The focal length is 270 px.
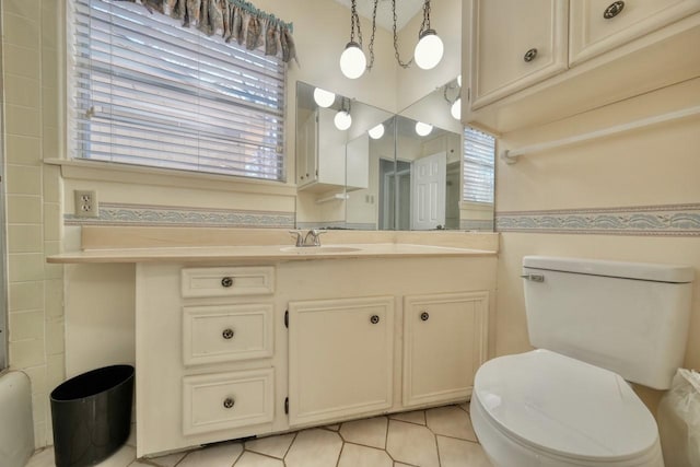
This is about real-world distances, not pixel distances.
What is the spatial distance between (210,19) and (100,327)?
151 cm

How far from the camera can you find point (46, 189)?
1.05 m

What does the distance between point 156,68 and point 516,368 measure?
1915 millimetres

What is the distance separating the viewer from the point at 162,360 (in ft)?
3.05

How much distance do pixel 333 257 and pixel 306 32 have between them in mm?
1440

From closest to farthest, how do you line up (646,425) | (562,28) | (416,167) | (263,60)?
(646,425) → (562,28) → (263,60) → (416,167)

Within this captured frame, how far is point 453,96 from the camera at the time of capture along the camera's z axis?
60.2 inches

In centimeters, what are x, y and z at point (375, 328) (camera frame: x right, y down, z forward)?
(11, 40, 112)

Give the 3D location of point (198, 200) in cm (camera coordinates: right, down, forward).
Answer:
(-76, -16, 135)

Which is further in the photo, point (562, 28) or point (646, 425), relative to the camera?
point (562, 28)

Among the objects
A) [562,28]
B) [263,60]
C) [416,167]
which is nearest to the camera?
[562,28]

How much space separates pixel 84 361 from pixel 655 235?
215 centimetres

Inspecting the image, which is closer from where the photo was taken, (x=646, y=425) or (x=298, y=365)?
(x=646, y=425)

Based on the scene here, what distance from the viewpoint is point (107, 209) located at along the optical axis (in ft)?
3.85

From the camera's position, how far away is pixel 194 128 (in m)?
1.37

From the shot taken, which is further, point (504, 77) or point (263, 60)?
point (263, 60)

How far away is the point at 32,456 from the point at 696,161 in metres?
2.44

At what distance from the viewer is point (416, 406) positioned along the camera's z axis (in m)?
1.18

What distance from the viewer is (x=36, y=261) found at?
1034 mm

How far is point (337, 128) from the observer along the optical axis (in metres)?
1.76

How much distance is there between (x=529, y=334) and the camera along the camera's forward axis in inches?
41.5

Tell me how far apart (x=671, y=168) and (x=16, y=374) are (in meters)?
2.33

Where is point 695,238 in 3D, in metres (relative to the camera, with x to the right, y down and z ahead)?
(1.01, 0.02, 0.79)
